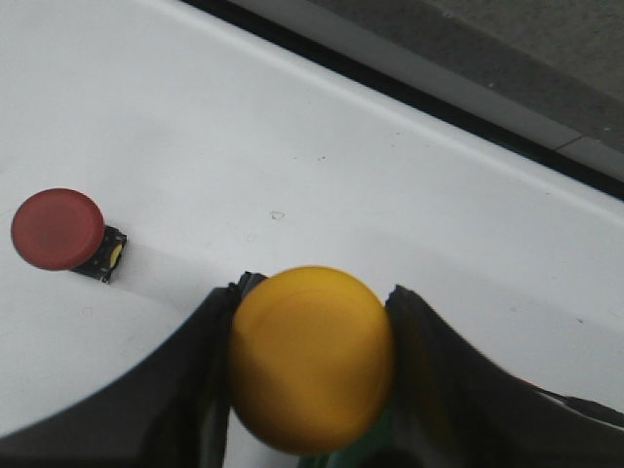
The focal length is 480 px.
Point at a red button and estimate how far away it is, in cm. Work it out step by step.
Location: (60, 232)
Edges: (58, 188), (58, 270)
Size in pixels = 270 − 188 = 82 px
Actual size ≈ 3.7 cm
Depth = focal length × actual size ÷ size in pixels = 480 × 3.7 ÷ 82 = 21.7 cm
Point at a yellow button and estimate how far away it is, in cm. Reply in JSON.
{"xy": [310, 359], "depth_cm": 10.3}
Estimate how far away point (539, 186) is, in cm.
37.0
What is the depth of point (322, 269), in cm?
11.6
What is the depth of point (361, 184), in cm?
33.8
